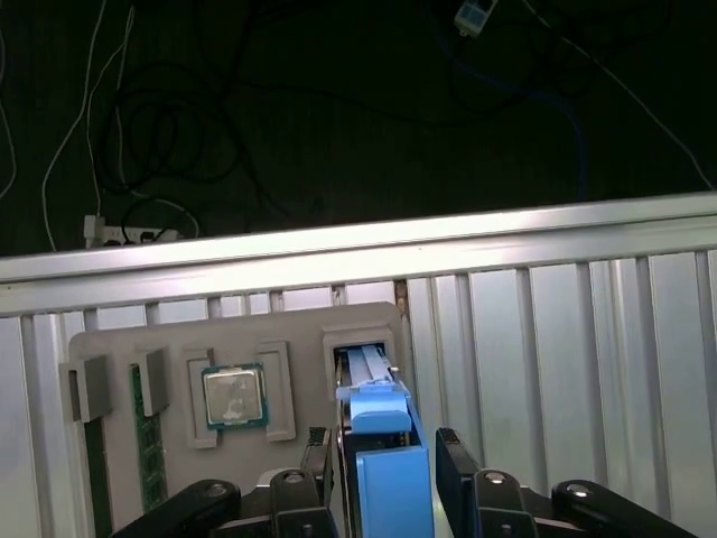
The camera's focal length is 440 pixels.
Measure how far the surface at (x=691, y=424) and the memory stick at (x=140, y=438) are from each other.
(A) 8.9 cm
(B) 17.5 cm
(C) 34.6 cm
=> C
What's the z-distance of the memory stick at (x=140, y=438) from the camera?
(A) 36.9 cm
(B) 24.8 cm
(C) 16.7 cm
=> B
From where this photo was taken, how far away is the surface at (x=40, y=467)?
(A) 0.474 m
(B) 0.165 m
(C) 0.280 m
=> C
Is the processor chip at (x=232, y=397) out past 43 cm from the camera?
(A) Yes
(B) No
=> B
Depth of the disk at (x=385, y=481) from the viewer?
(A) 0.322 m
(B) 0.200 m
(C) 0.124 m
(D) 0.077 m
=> C
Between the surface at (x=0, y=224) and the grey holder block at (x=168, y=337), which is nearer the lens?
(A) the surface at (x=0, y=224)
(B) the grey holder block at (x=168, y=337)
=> B
